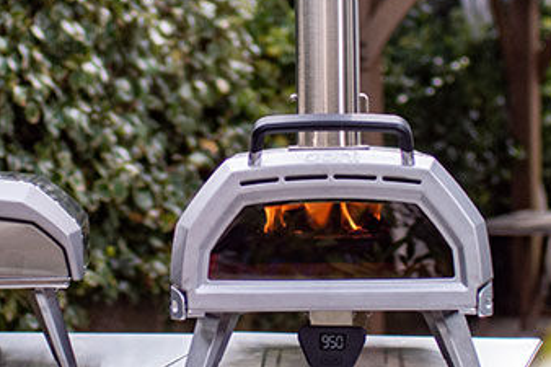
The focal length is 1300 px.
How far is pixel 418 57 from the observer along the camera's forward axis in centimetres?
782

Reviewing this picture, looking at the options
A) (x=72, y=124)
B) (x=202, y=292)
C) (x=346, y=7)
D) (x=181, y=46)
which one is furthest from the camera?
(x=181, y=46)

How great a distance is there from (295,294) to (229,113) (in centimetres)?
323

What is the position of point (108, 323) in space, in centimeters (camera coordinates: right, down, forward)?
(-61, 52, 476)

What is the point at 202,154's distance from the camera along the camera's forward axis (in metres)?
5.04

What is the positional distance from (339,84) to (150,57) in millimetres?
2325

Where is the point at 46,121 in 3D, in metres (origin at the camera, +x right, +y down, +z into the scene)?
(-0.75, -0.20, 4.22)

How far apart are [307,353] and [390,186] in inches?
14.3

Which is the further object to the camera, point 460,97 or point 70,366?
point 460,97

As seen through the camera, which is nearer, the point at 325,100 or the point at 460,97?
the point at 325,100

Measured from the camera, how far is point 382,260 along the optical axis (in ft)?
7.34

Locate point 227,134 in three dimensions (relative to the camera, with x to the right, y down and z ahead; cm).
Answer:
(-20, -20, 528)

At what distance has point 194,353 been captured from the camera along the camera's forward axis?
2256 mm

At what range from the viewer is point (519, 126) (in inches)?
314

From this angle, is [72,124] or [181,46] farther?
[181,46]

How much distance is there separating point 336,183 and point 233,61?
10.5 feet

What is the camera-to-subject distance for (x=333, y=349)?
232 cm

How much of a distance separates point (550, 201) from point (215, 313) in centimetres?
682

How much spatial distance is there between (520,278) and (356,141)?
5420mm

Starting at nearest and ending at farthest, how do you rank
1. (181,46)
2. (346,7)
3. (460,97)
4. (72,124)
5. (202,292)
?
1. (202,292)
2. (346,7)
3. (72,124)
4. (181,46)
5. (460,97)

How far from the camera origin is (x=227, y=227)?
86.2 inches

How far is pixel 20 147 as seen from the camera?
4.26 m

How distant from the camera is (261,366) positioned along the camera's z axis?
2.45m
